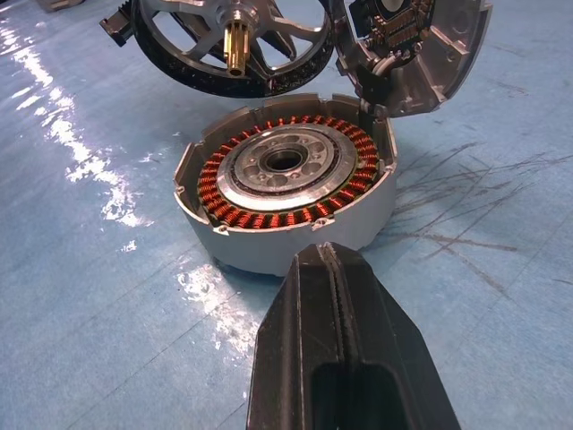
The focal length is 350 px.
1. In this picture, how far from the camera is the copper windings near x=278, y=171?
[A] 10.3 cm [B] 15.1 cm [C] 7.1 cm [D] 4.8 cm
B
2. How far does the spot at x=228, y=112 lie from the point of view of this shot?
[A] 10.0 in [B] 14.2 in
A
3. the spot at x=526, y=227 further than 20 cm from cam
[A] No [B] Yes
A
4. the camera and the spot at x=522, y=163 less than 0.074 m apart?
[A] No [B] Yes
A
